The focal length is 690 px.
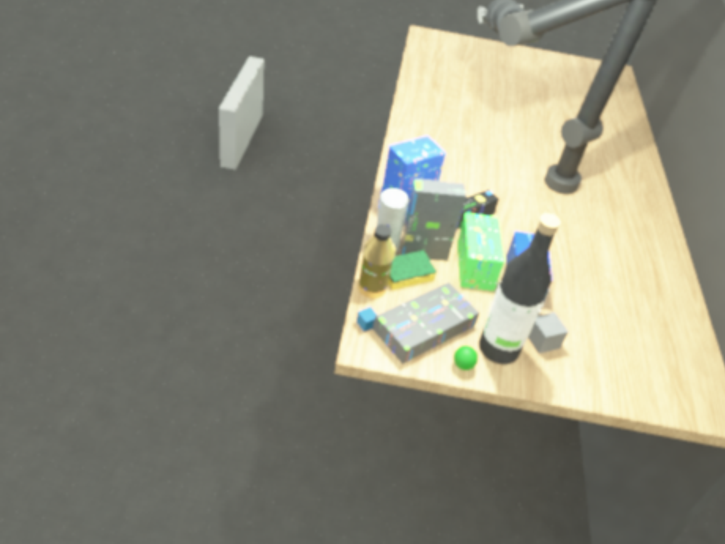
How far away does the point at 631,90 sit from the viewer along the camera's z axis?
6.500 feet

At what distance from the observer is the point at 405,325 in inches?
46.67

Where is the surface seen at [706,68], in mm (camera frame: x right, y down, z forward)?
(790, -466, 1546)

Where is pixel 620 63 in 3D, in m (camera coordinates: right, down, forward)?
(0.514, -0.414, 1.345)

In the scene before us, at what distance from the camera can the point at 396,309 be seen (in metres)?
1.21

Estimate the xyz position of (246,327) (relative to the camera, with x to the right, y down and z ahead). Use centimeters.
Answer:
(-35.2, 16.7, 211.4)

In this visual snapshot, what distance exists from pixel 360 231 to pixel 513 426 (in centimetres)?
89.3

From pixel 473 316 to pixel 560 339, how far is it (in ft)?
0.52

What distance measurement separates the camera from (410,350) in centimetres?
116.0

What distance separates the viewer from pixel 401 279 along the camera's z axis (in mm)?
1280

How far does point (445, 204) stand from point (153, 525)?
104.6 cm

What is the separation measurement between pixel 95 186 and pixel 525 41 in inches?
67.78

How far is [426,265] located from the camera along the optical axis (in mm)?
1314

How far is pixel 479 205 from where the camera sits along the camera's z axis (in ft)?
4.70

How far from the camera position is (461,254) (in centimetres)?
134.7

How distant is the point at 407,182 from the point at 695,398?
2.122ft

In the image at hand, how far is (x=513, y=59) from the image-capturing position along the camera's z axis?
2031mm
